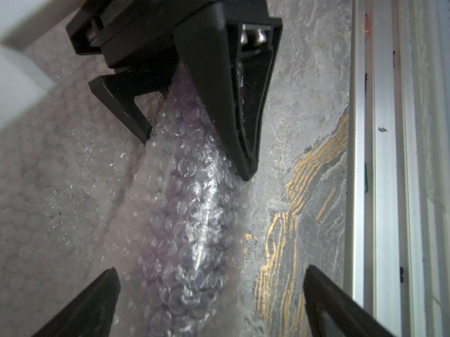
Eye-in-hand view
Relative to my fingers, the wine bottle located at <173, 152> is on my left.
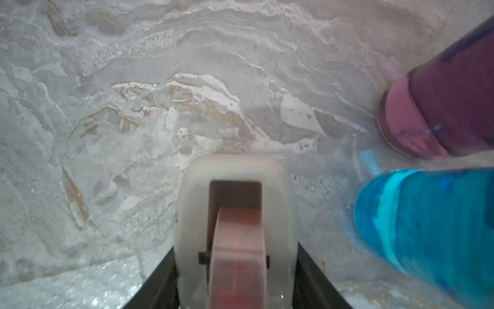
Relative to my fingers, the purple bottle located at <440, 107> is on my right.
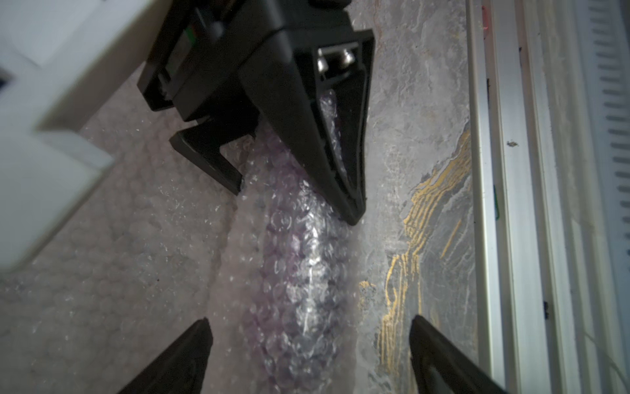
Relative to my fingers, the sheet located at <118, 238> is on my left.
